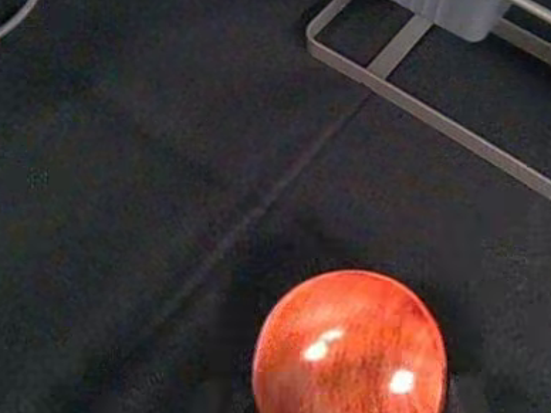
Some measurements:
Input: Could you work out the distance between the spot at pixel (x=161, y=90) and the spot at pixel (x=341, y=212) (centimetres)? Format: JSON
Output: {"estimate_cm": 10}
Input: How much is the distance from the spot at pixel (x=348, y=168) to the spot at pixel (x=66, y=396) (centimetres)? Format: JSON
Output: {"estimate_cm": 14}
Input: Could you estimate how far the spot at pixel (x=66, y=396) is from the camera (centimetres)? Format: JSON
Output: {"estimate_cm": 21}
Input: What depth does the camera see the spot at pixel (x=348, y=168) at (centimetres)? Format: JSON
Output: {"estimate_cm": 23}
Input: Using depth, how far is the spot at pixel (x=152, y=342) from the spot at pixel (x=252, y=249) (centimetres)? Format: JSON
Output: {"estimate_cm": 5}
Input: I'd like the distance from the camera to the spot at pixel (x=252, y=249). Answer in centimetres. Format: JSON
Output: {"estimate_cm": 22}
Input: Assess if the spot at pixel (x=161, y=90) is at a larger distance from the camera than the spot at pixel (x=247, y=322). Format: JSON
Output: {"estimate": true}
